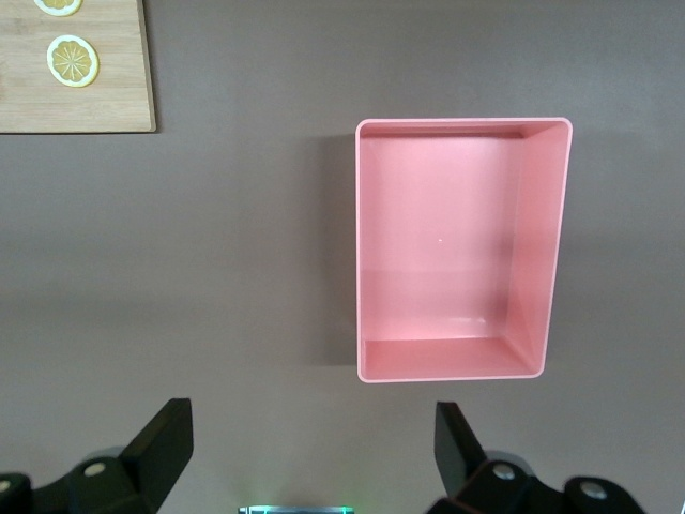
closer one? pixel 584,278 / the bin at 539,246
bin at 539,246
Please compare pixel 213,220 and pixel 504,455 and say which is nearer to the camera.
pixel 213,220
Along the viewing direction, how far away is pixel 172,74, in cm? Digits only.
52.5
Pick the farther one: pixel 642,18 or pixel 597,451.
pixel 597,451
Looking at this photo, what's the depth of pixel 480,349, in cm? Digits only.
59.5
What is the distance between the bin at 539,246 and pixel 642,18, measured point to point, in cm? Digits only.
31.6
